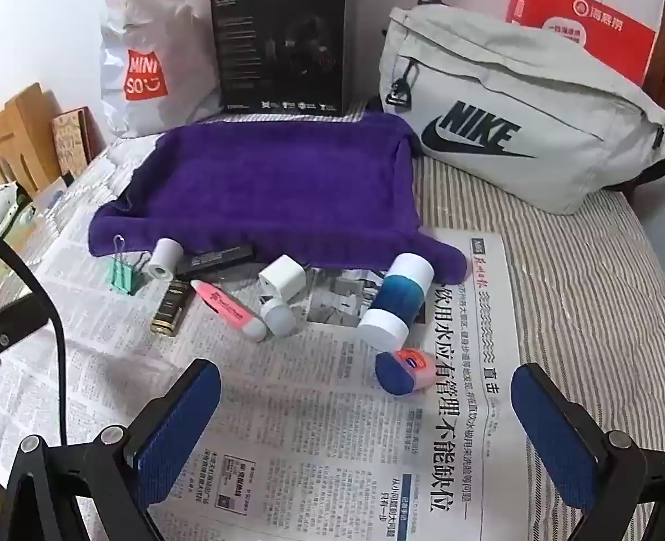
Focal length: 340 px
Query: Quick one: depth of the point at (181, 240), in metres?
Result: 0.312 metres
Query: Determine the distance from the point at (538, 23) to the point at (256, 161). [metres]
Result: 0.435 metres
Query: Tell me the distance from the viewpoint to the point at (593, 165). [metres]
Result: 0.282 metres
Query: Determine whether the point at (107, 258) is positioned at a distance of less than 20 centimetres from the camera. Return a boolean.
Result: False
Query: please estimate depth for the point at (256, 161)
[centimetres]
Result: 42.0 centimetres
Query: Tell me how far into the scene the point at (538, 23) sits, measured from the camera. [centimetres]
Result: 30.8 centimetres
